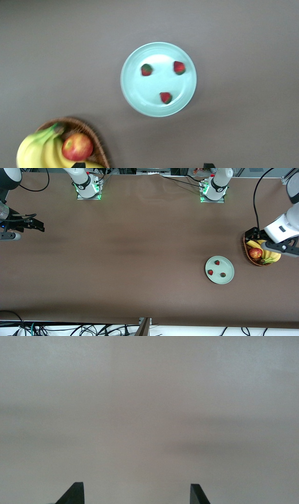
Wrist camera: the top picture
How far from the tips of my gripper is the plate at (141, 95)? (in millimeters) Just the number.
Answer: 387
